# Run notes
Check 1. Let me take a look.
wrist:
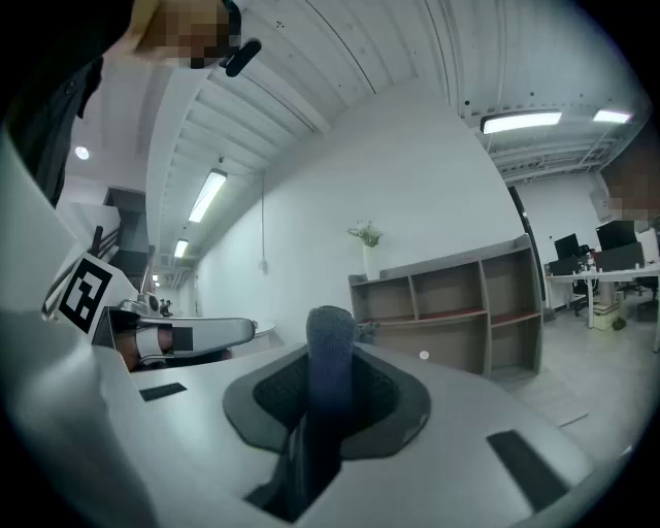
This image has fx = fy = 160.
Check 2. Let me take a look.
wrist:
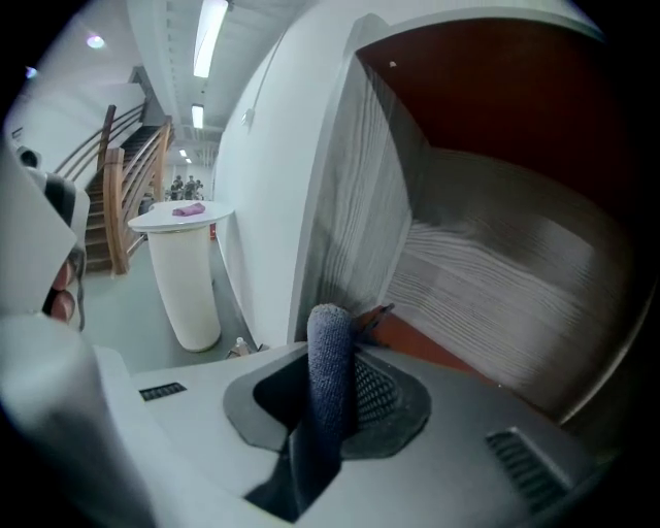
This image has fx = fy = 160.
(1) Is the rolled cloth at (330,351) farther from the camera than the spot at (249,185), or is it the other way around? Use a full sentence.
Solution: Checking the rolled cloth at (330,351) against the spot at (249,185), the farther from the camera turns out to be the spot at (249,185).
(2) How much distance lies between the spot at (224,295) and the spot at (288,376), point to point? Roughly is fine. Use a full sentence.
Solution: The vector from the spot at (224,295) to the spot at (288,376) has a length of 133 centimeters.
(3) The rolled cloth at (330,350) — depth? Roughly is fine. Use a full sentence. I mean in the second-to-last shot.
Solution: The range from the camera to the rolled cloth at (330,350) is 8 centimeters.
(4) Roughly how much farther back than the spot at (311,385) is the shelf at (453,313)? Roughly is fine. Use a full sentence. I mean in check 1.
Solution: The depth gap between the spot at (311,385) and the farther shelf at (453,313) is 47 centimeters.
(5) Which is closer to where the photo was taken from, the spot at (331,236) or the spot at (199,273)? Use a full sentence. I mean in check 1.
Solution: In the comparison between the spot at (331,236) and the spot at (199,273), the closer to the camera is the spot at (331,236).
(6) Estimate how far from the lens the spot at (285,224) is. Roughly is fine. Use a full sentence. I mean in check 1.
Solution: From where the picture was taken, the spot at (285,224) is about 137 centimeters away.
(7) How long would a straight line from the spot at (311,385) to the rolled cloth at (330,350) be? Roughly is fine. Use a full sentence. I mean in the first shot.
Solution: The distance separating the spot at (311,385) and the rolled cloth at (330,350) is roughly 3 centimeters.
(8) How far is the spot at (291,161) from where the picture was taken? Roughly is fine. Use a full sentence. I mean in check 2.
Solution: The photo places the spot at (291,161) at a depth of 35 centimeters.
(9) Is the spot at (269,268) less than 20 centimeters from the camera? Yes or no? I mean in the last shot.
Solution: no
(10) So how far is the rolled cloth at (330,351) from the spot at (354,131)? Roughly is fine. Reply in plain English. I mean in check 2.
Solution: Straight-line distance, the rolled cloth at (330,351) to the spot at (354,131): 12 centimeters.
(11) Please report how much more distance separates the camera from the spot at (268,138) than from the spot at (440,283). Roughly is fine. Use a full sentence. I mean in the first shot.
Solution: How much farther the spot at (268,138) is than the spot at (440,283) from the camera: 67 centimeters.
